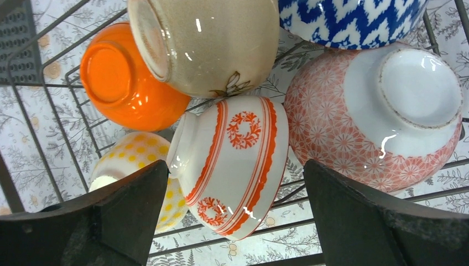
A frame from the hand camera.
1. For the next grasp on the pink patterned bowl located at (373, 103), shift left or shift right?
right
2. Tell me whether the orange bowl located at (137, 101) sits left of the fingers. Reply YES or NO.
YES
3. Distance from the jaw tips to the pink patterned bowl located at (373, 103) along the approach axis?
approx. 1.3 cm
4. Would the orange bowl located at (137, 101) remain out ahead of the end effector after it moves 5.6 cm forward? Reply YES or NO.
YES
